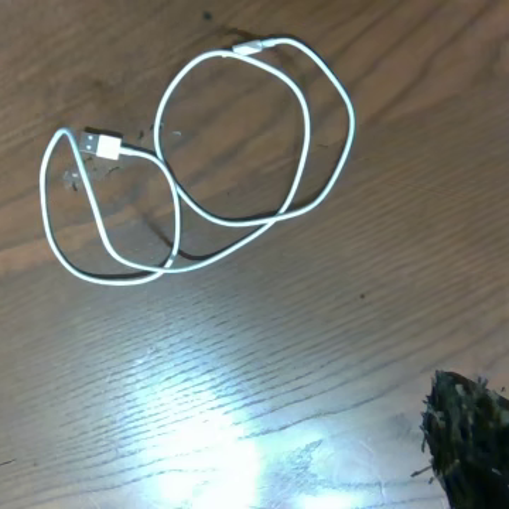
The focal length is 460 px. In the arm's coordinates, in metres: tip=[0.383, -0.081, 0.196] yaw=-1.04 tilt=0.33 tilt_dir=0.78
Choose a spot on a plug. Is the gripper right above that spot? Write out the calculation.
Plug: pixel (99, 143)
Where the gripper would land: (217, 273)
Gap right in the picture: about -0.075 m
Gap up in the picture: about 0.082 m
Picture right, in the arm's axes = (cos(yaw), sin(yaw)) = (cos(-1.04), sin(-1.04)) = (0.506, -0.862)
Picture up, in the arm's axes = (-sin(yaw), cos(yaw)) = (0.862, 0.506)
Move = gap right * picture right + gap up * picture up = -0.075 * (0.506, -0.862) + 0.082 * (0.862, 0.506) = (0.033, 0.106) m
Goal = tip + move = (0.383, -0.081) + (0.033, 0.106) = (0.416, 0.025) m
Distance to move = sqrt(0.033^2 + 0.106^2) = 0.111 m
Lined up (within 0.02 m)? 0.111 >= 0.02, so no
